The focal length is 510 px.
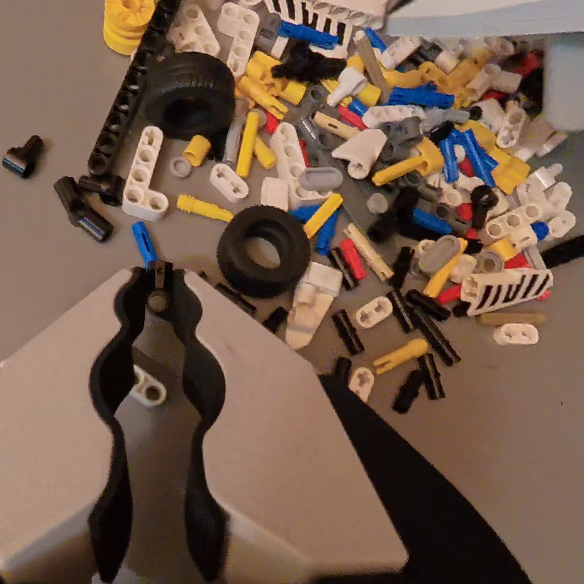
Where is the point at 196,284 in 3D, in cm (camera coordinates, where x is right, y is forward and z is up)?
(-2.5, 12.3, 0.2)

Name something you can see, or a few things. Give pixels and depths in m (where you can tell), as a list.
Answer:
- small black pin [158, 300]
- black tyre [263, 251]: 0.185 m

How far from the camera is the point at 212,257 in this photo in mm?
177

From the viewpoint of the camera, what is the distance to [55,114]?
0.17 metres

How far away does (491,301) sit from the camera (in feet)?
0.68

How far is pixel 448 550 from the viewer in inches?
2.78

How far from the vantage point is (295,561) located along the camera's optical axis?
64mm

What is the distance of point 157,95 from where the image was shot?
163 millimetres

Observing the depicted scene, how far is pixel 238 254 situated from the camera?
166 mm

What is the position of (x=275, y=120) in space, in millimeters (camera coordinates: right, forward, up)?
(-10, 200, 64)

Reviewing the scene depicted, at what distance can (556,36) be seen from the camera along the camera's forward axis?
6.37 inches
